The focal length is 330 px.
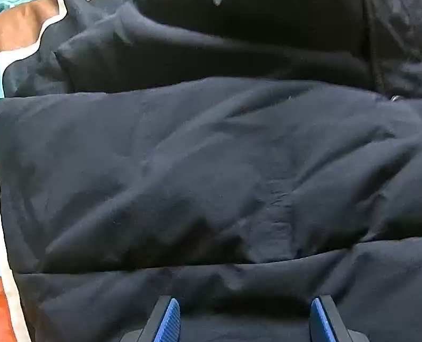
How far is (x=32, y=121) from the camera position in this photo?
15.8 cm

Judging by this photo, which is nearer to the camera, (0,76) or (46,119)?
(46,119)

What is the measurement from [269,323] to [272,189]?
2.06 inches

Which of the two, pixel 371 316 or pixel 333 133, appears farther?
pixel 333 133

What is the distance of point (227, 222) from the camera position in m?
0.122

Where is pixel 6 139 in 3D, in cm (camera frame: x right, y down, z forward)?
(-11.9, -2.2, 16.3)

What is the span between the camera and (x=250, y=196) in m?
0.127

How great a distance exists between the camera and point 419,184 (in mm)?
116

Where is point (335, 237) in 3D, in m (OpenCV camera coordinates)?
(0.048, 0.025, 0.117)

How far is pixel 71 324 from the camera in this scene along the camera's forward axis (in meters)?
0.112

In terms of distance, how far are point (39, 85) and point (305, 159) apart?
0.566 ft

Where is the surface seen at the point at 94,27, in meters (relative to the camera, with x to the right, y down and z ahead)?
(-0.078, -0.098, 0.194)

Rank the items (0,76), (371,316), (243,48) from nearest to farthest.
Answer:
1. (371,316)
2. (243,48)
3. (0,76)

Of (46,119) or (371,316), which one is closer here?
(371,316)

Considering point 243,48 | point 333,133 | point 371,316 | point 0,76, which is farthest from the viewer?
point 0,76

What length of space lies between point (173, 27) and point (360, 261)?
0.520ft

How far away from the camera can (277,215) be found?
0.404 ft

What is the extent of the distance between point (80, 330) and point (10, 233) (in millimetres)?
69

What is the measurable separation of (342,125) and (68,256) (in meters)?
0.131

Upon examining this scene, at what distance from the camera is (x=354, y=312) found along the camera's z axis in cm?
10.3

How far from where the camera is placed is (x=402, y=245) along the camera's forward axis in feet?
0.359

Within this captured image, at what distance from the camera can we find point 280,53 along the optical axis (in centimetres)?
17.4

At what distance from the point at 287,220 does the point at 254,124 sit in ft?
0.151
